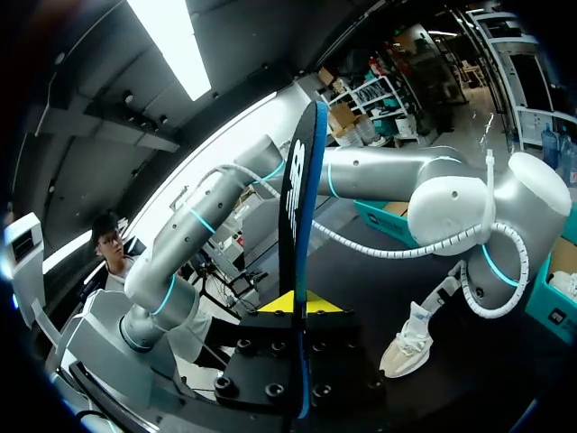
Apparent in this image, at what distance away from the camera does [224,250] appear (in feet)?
8.667

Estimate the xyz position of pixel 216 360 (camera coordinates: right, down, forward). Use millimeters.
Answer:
(-571, 935, 937)

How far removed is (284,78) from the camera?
396.6cm

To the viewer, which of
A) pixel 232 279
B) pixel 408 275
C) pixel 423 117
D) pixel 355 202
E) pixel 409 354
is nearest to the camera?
pixel 409 354

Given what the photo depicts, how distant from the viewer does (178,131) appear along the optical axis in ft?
11.992

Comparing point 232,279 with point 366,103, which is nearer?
point 232,279

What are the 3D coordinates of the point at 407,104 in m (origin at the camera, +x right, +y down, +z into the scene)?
(1.840, -2.034, 2.417)

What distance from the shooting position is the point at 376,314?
0.499 metres

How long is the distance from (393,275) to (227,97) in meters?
5.086

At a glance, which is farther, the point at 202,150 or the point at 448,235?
the point at 202,150

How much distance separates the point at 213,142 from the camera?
13.126 ft

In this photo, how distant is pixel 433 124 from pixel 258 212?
3320mm

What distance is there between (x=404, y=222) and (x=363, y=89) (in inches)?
144.16

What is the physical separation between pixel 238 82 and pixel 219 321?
5.066 metres

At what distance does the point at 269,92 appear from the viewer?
4004 mm

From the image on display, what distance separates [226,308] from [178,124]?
428.3cm

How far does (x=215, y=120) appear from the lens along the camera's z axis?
3.867 m

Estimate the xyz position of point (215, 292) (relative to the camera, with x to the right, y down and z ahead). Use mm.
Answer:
(-1534, 1255, 2966)

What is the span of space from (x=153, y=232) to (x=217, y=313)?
10.980 ft

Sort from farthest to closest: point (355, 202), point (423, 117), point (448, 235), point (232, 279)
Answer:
point (423, 117) → point (232, 279) → point (355, 202) → point (448, 235)

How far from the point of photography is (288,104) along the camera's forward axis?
4182 mm

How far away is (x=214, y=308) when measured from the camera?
271.7 centimetres

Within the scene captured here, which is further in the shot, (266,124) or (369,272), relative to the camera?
(266,124)
